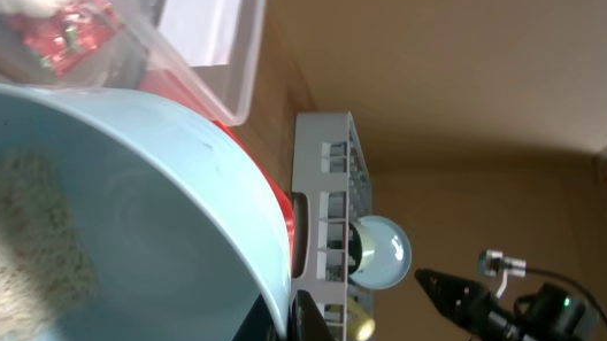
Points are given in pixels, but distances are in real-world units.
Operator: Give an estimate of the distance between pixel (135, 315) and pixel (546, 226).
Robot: ~1119 mm.
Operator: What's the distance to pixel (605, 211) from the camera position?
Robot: ~973 mm.
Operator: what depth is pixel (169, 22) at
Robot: ~265 mm.
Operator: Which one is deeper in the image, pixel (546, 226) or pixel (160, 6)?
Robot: Pixel (546, 226).
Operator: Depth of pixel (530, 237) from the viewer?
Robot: ~1004 mm.
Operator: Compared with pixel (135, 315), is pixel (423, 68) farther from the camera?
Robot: Yes.
